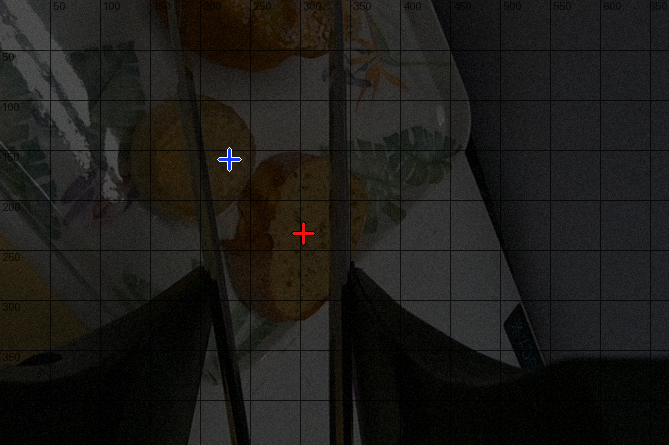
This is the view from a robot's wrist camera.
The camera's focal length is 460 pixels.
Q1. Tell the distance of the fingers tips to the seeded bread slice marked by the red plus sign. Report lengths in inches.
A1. 5.2in

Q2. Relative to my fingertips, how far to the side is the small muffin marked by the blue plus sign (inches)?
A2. 1.2in to the left

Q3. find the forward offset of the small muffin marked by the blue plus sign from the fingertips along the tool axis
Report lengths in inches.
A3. 3.8in

